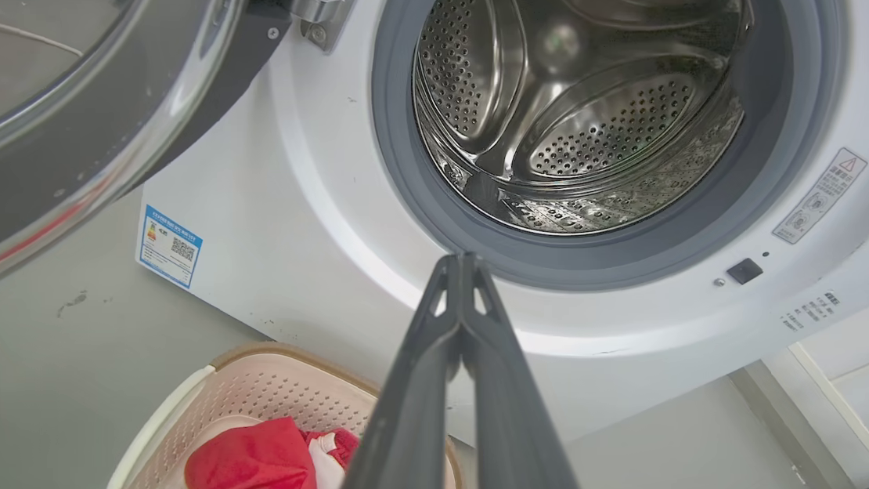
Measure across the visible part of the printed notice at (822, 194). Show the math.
Physical size ≈ 8.2 cm
Edge pixels: (785, 240), (855, 155)
Size in the image = sqrt((855 - 785)^2 + (240 - 155)^2) = 110 px
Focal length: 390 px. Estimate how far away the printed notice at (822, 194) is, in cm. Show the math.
Depth = focal length * physical size / size in the image = 390 * 8.2 / 110 = 29.1 cm
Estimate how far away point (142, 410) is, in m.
0.420
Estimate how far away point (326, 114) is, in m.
0.342
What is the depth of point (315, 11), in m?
0.273
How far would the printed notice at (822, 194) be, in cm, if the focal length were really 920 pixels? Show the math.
Depth = focal length * physical size / size in the image = 920 * 8.2 / 110 = 68.6 cm
